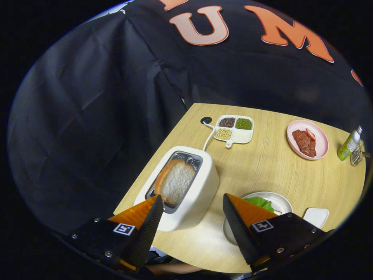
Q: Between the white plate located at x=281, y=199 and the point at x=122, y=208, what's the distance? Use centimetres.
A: I'd say 58.3 centimetres.
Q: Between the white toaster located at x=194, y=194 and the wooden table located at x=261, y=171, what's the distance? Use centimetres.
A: I'd say 26.5 centimetres.
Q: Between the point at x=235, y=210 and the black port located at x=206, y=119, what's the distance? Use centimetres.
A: I'd say 54.6 centimetres.
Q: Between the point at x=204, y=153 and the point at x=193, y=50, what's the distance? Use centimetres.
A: I'd say 70.0 centimetres.
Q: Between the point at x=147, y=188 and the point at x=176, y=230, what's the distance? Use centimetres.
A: I'd say 12.3 centimetres.
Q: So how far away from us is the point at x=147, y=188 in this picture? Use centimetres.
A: Looks like 25.7 centimetres.
